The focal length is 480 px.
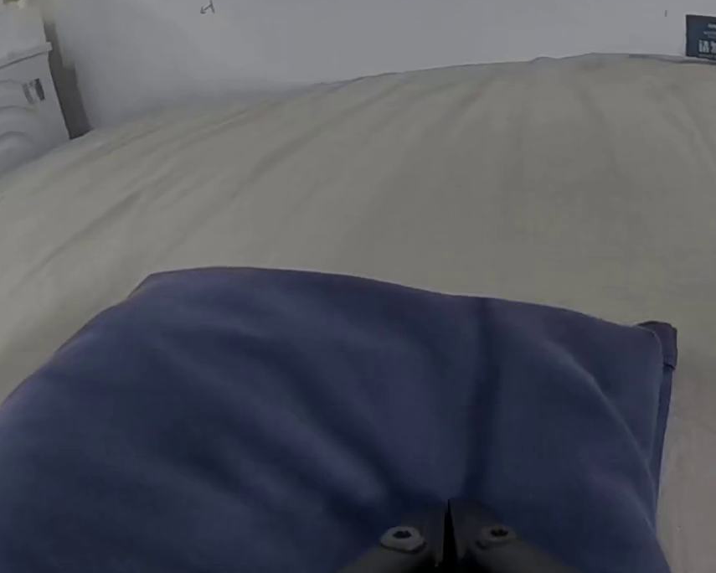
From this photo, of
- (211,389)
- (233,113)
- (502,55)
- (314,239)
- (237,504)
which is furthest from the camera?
(502,55)

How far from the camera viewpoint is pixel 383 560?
7.8cm

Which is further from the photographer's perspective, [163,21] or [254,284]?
[163,21]

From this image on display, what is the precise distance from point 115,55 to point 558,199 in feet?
5.111

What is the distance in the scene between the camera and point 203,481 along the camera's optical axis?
0.126m

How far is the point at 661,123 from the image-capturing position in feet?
1.197

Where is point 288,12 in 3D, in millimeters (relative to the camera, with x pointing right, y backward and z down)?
(-204, -1093, -690)

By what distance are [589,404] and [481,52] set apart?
1074mm

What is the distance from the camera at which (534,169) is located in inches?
12.46

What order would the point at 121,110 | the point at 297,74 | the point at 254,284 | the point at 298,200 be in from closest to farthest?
the point at 254,284 → the point at 298,200 → the point at 297,74 → the point at 121,110

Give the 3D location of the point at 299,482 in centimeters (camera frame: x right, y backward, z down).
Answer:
(-1.8, -12.4, 5.3)

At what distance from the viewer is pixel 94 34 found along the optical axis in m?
1.302

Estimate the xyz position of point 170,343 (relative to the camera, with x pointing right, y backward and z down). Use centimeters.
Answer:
(-6.4, -15.5, 1.8)

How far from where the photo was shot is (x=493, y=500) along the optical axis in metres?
0.105

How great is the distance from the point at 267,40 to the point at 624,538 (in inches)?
51.65

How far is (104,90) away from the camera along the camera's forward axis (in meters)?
1.405

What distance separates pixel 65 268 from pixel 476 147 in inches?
13.82

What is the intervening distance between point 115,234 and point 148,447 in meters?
0.302

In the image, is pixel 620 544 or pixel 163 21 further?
pixel 163 21

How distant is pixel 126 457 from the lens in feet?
0.426

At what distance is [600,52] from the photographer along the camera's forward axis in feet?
2.949

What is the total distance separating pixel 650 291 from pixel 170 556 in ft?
0.680
